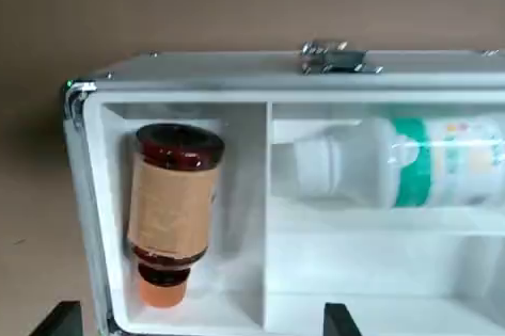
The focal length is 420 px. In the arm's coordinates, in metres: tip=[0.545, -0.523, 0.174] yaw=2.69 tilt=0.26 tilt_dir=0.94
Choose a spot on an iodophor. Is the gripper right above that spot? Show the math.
Iodophor: pixel (173, 203)
Spot straight below the gripper: (223, 202)
Offset right in the picture ~ -0.020 m
Offset up in the picture ~ 0.019 m
Picture right, in the arm's axes = (cos(yaw), sin(yaw)) = (cos(2.69), sin(2.69)) = (-0.900, 0.436)
Picture up, in the arm's axes = (-sin(yaw), cos(yaw)) = (-0.436, -0.900)
Move = offset right * picture right + offset up * picture up = -0.020 * (-0.900, 0.436) + 0.019 * (-0.436, -0.900) = (0.010, -0.026) m
Goal = tip + move = (0.545, -0.523) + (0.010, -0.026) = (0.555, -0.549) m
Distance to move = sqrt(0.010**2 + (-0.026)**2) = 0.028 m
Lined up (within 0.02 m)? 0.028 >= 0.02, so no
